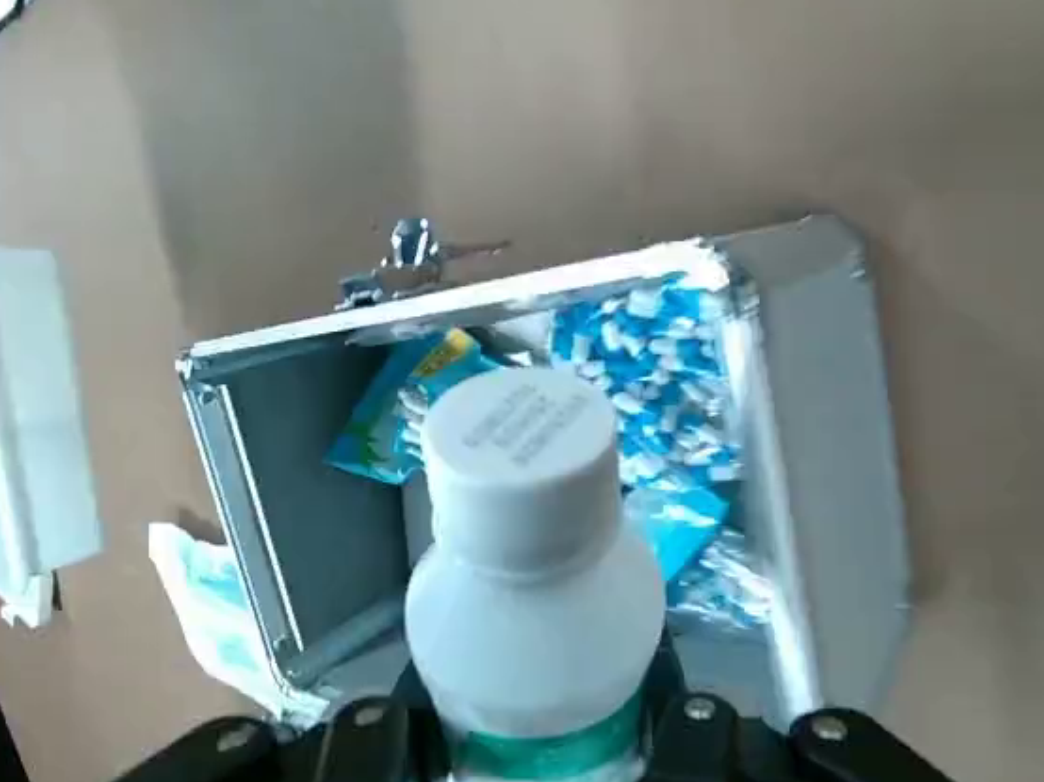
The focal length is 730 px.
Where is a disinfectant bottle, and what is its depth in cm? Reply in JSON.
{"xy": [538, 596], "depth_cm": 10.6}
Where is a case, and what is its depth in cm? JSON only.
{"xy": [326, 543], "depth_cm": 34.5}
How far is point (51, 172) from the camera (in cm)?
56.6
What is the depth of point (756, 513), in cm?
17.2
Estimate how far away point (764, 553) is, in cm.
17.3
